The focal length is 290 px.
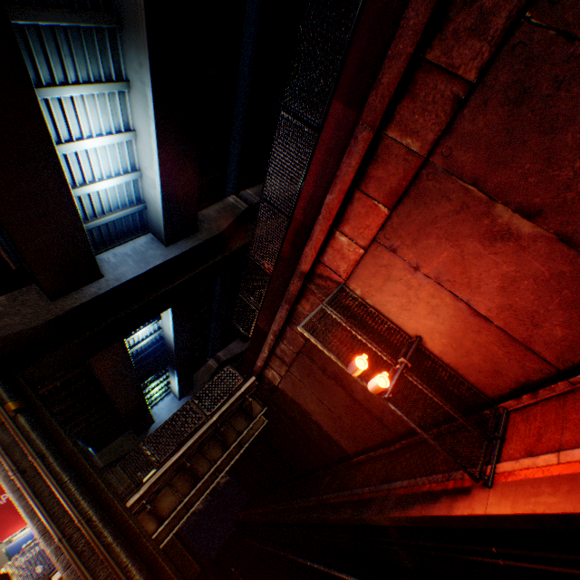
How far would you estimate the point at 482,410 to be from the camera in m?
6.90

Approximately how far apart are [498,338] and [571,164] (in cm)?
354

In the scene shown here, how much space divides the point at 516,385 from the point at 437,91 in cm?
631

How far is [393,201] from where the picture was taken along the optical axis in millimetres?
6098

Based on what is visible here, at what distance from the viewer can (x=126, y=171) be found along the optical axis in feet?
41.7

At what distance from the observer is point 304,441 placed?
52.7ft

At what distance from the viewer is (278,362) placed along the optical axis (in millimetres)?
13047

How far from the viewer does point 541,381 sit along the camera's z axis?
616 centimetres

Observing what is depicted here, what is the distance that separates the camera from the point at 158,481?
11742 mm

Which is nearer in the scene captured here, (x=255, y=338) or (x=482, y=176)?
(x=482, y=176)

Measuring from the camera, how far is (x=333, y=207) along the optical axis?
6.91m

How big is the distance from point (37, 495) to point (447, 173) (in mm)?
13783

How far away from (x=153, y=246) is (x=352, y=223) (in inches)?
466

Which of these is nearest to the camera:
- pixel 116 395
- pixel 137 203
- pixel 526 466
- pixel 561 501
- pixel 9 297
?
pixel 561 501

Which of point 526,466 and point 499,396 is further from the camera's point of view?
point 499,396

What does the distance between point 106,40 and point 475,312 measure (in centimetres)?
1331

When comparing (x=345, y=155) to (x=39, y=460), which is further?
(x=39, y=460)

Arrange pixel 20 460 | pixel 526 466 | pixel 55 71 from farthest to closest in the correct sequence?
pixel 20 460
pixel 55 71
pixel 526 466

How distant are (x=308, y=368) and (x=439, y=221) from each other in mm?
7860

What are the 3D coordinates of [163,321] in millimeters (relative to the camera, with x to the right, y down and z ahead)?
(-9809, 2426, 22500)

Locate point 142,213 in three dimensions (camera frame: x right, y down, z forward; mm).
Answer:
(-7542, -3922, 14852)

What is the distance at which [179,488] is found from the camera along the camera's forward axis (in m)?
13.2

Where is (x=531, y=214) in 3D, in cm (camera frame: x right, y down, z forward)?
(402, -126, 483)
